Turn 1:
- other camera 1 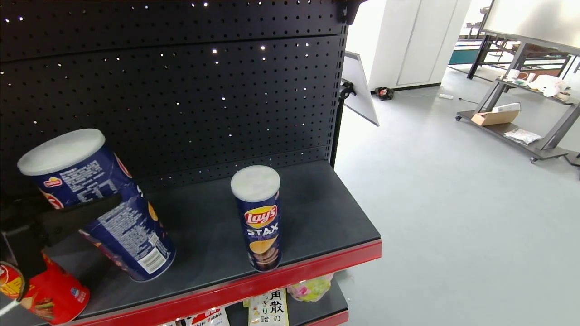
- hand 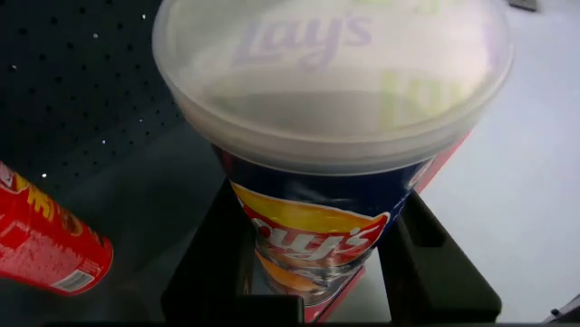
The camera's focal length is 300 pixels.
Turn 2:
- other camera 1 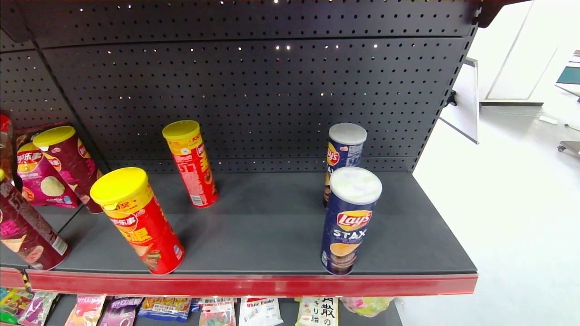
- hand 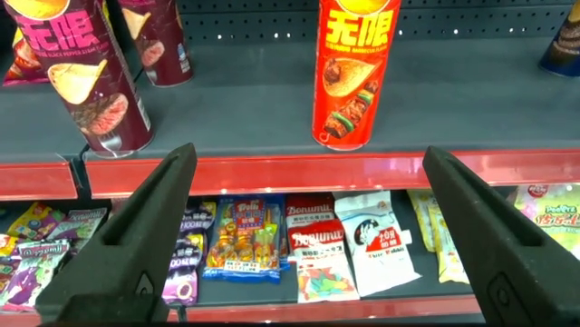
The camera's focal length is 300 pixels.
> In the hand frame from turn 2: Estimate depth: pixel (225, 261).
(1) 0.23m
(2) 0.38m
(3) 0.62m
3
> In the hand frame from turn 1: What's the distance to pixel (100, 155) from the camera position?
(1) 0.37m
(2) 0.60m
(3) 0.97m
1
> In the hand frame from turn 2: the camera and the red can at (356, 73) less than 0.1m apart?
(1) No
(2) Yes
1
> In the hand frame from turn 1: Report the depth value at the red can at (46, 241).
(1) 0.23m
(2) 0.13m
1
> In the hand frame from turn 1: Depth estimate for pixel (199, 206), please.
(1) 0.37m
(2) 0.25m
1
